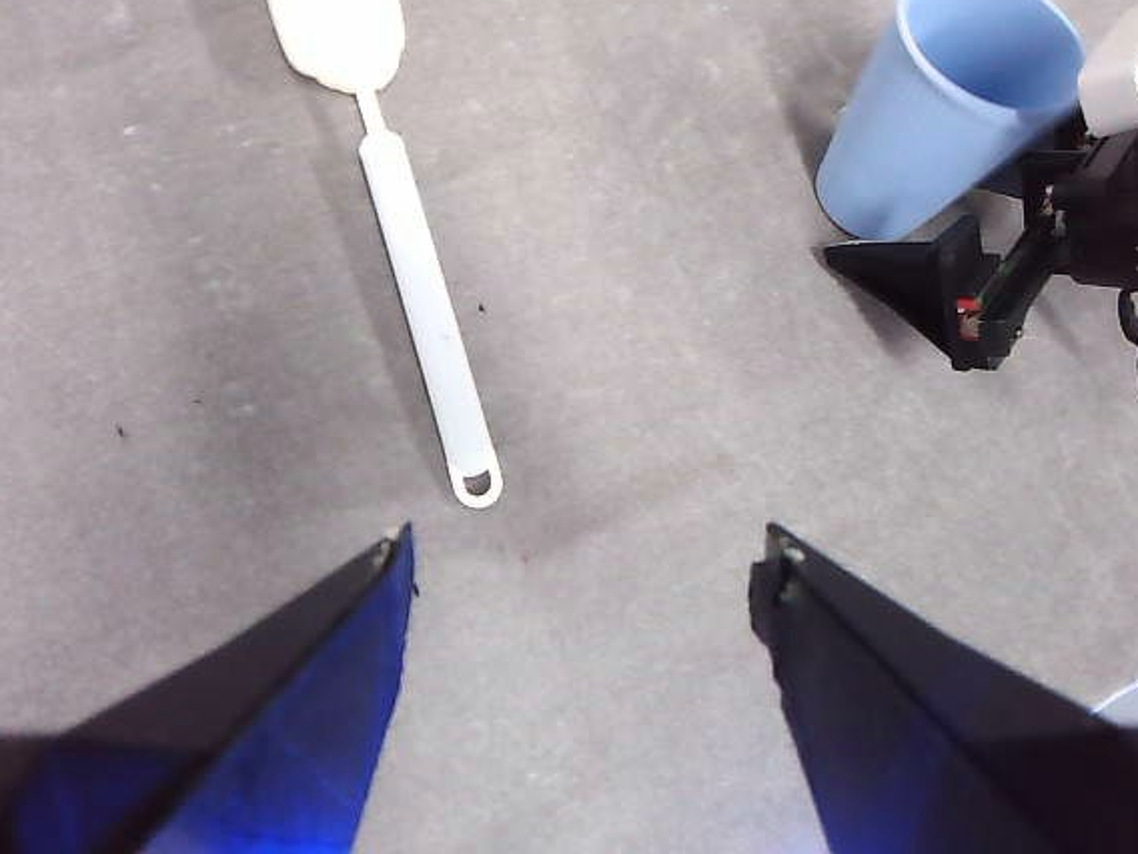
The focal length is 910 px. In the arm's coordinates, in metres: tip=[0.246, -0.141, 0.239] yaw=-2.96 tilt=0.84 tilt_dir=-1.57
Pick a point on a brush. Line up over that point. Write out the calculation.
Brush: pixel (409, 253)
Spot straight below the gripper: (467, 738)
Offset right in the picture ≈ -0.035 m
Offset up in the picture ≈ 0.184 m
Picture right, in the arm's axes = (cos(yaw), sin(yaw)) = (cos(-2.96), sin(-2.96)) = (-0.984, -0.181)
Picture up, in the arm's axes = (-sin(yaw), cos(yaw)) = (0.181, -0.984)
Move = offset right × picture right + offset up × picture up = -0.035 × (-0.984, -0.181) + 0.184 × (0.181, -0.984) = (0.068, -0.175) m
New position = tip + move = (0.246, -0.141) + (0.068, -0.175) = (0.314, -0.316) m
Distance to move = √(0.068² + (-0.175)²) = 0.188 m
Already lined up (within 0.02 m)? 0.188 ≥ 0.02, so no
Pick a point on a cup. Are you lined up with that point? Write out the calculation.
Cup: pixel (934, 113)
Spot straight below the gripper: (467, 738)
Offset right in the picture ≈ 0.165 m
Offset up in the picture ≈ 0.225 m
Picture right, in the arm's axes = (cos(yaw), sin(yaw)) = (cos(-2.96), sin(-2.96)) = (-0.984, -0.181)
Picture up, in the arm's axes = (-sin(yaw), cos(yaw)) = (0.181, -0.984)
Move = offset right × picture right + offset up × picture up = 0.165 × (-0.984, -0.181) + 0.225 × (0.181, -0.984) = (-0.122, -0.251) m
New position = tip + move = (0.246, -0.141) + (-0.122, -0.251) = (0.124, -0.392) m
Distance to move = √((-0.122)² + (-0.251)²) = 0.279 m
Lined up (within 0.02 m)? 0.279 ≥ 0.02, so no
